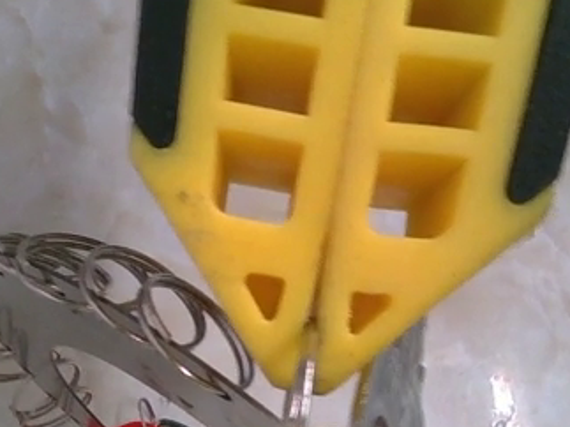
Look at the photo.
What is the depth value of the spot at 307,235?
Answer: 8.3 cm.
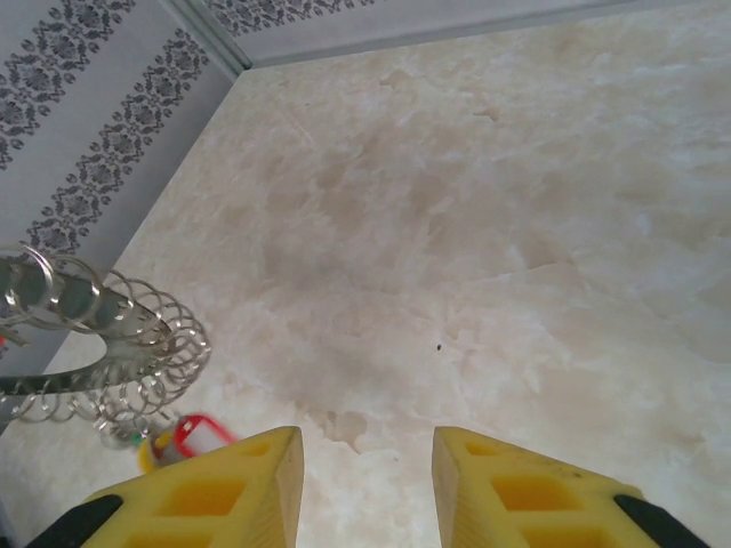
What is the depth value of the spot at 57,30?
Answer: 62.0 cm.
